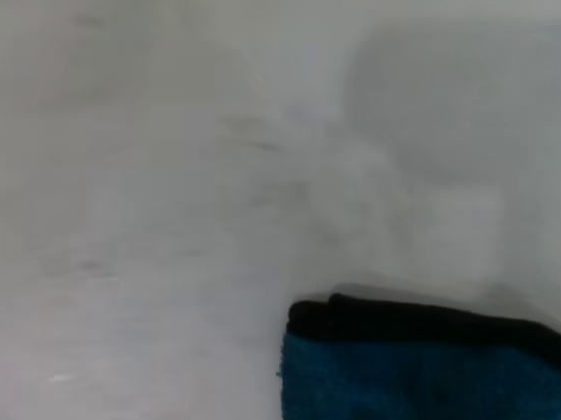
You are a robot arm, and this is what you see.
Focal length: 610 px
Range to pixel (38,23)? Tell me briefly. The distance between the lens and pixel (38,23) is 21.2 cm.
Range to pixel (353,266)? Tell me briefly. The distance between the lens and pixel (353,266) is 21.4 cm.
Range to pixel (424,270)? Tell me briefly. The distance between the lens and pixel (424,270) is 21.3 cm.
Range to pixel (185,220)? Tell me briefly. The distance between the lens and pixel (185,220) is 21.1 cm.
